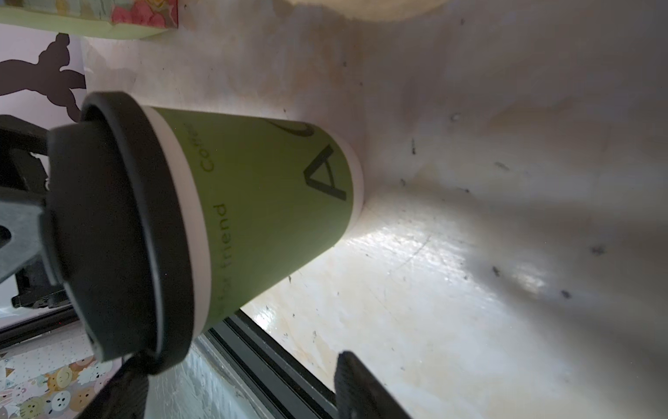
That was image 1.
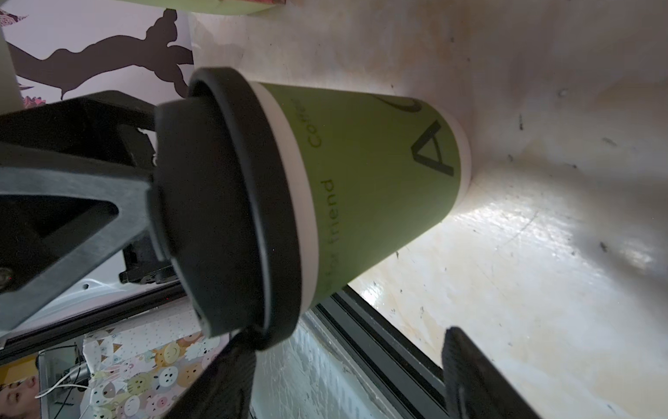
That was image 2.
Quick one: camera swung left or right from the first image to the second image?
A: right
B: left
B
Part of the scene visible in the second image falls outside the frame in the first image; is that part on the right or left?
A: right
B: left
B
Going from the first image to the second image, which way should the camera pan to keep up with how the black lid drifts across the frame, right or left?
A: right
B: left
A
